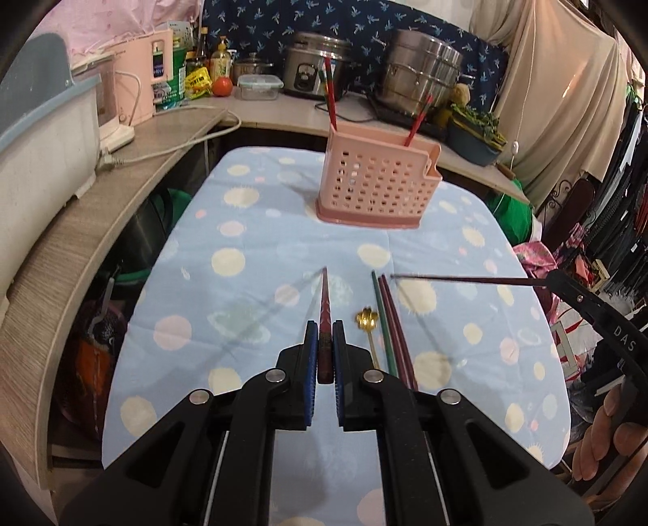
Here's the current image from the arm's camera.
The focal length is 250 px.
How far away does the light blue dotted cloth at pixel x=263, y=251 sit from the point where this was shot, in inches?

12.9 inches

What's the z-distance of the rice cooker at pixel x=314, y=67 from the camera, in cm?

64.9 centimeters

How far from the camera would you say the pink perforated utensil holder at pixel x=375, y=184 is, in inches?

13.5 inches

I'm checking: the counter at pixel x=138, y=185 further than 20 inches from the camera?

No

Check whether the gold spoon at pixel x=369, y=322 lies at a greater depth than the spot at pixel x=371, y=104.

No

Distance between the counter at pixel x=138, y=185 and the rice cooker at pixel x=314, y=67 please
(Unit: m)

0.702 meters

